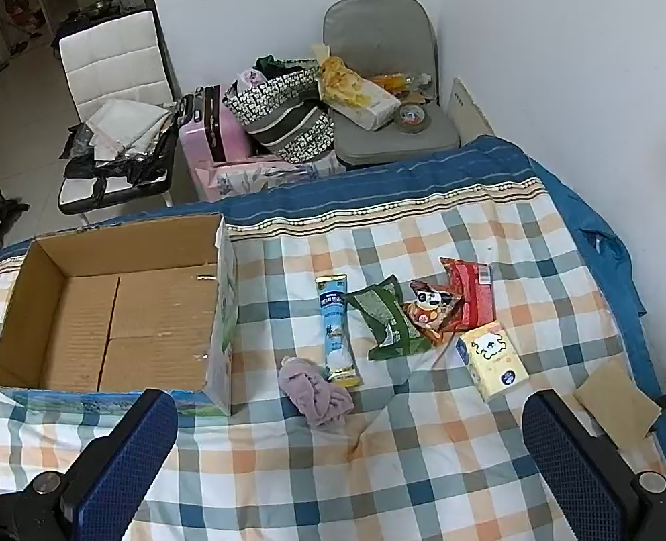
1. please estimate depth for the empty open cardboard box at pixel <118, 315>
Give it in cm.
57.9 cm
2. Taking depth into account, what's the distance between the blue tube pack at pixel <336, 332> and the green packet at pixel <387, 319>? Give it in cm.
7.1 cm
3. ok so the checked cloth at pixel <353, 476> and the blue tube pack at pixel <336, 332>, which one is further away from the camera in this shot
The blue tube pack
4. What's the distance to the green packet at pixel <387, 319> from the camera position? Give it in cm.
51.8 cm
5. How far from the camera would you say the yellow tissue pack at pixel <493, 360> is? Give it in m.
0.500 m
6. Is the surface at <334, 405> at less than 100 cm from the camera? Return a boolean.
True
